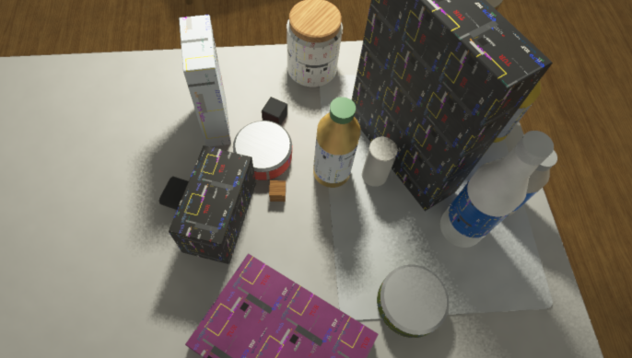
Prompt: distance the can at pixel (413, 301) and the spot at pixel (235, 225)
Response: 24.0 cm.

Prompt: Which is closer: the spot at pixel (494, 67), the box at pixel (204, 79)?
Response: The spot at pixel (494, 67).

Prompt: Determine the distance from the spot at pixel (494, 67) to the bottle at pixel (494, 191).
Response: 15.3 cm.

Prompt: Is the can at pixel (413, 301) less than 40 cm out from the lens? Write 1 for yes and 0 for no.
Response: 0

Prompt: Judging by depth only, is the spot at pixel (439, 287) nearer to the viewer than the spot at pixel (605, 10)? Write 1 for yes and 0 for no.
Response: 1

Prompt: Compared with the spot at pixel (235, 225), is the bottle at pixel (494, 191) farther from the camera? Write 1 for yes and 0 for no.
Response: 0

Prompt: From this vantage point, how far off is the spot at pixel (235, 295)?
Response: 58.6 cm.

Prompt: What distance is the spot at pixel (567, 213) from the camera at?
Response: 162.2 cm.

